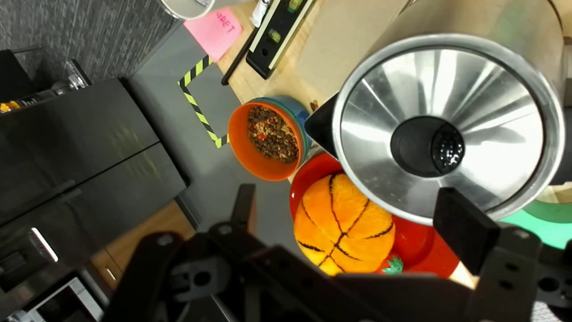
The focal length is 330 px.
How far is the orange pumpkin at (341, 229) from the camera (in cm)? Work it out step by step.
Physical span ≈ 13.7 cm
Opposite edges: (303, 196), (381, 264)
Apparent span = √((381 − 303)² + (264 − 196)²) = 103 px
Depth = focal length × physical span / apparent span = 330 × 13.7 / 103 = 43.9 cm
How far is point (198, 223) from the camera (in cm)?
269.9
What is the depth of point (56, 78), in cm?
273.4
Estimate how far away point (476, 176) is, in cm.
17.7
